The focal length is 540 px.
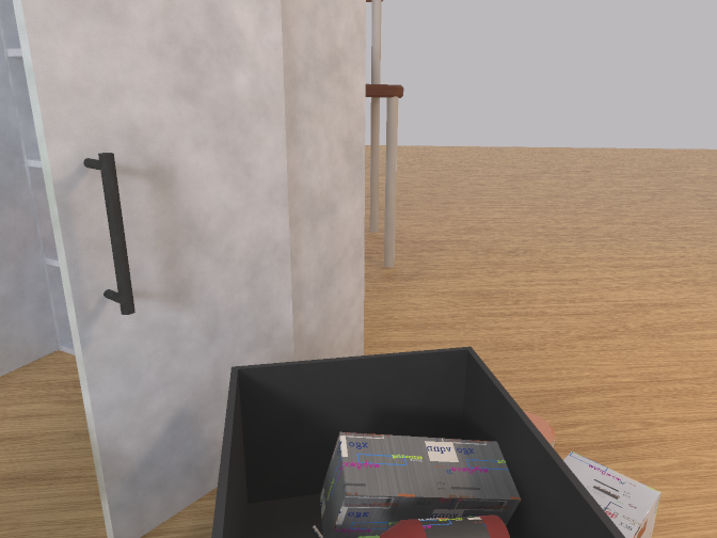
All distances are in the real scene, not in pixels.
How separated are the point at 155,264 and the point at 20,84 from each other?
0.534 meters

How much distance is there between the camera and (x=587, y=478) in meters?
0.537

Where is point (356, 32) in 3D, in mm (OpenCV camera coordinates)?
(-1, -312, 714)

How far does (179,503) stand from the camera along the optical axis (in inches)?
23.56

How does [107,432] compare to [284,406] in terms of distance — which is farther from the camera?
[284,406]

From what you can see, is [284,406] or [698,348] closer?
[284,406]

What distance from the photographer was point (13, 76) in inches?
33.07

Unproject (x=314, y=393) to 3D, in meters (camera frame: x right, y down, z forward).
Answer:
(-0.046, 0.133, 0.580)

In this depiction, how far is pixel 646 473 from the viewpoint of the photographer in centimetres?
64.4

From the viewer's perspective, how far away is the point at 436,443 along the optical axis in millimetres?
501

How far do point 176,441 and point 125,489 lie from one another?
6.2 centimetres

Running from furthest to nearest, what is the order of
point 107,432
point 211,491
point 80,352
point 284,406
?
1. point 211,491
2. point 284,406
3. point 107,432
4. point 80,352

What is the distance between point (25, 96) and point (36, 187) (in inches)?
5.41

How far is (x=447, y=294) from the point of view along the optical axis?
124.2 centimetres

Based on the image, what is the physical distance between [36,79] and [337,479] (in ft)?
1.283

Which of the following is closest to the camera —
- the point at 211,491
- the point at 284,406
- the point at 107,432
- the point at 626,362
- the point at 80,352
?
the point at 80,352

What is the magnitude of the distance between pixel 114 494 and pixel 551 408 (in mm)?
576

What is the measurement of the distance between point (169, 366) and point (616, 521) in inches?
17.80

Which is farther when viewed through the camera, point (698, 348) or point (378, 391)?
point (698, 348)

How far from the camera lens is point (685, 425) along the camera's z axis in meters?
0.738

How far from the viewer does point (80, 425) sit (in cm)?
76.3

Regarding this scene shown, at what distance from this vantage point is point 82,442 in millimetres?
727

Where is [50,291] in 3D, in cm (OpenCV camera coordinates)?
(-51.3, 3.8, 94.4)
